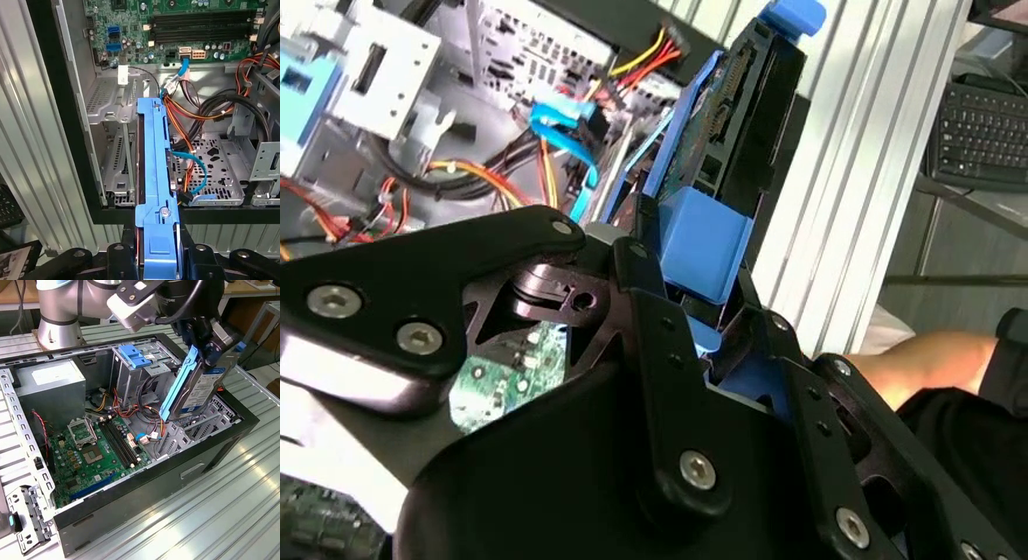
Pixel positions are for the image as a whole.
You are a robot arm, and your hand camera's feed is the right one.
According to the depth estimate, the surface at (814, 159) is 53.1 cm from the camera.
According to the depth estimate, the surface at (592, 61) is 29.4 cm from the camera.
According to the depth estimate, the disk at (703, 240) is 14.3 cm from the camera.
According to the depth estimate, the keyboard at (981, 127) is 71.9 cm from the camera.
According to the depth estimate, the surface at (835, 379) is 11.5 cm from the camera.
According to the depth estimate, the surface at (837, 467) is 7.9 cm from the camera.
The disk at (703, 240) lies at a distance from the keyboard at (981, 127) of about 79.8 cm.
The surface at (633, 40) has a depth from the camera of 27.0 cm.
